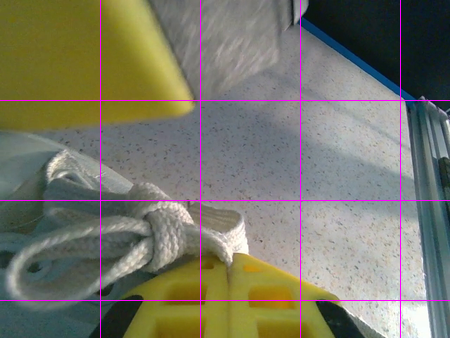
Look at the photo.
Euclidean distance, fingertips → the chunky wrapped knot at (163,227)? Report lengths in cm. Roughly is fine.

3 cm

